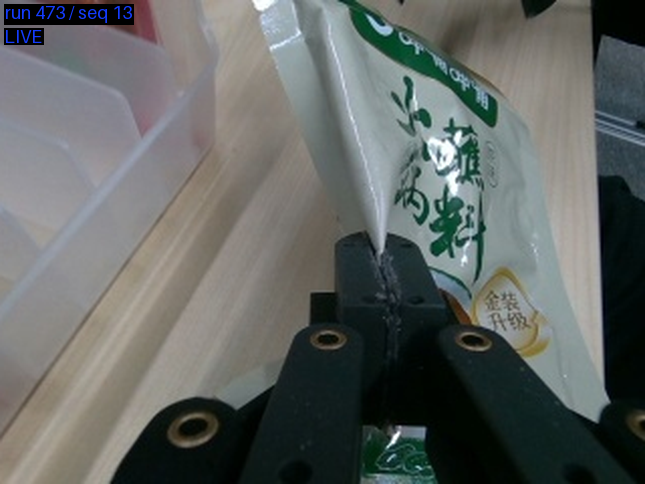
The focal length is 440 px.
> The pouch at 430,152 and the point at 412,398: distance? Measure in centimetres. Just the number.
7.2
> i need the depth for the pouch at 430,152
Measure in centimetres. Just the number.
12.5
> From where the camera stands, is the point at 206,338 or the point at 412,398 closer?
point at 412,398
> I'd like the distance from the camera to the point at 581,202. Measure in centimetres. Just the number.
22.1
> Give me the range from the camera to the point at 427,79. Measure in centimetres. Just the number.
12.9
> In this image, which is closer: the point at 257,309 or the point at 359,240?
point at 359,240
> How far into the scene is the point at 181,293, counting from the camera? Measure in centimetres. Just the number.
17.5
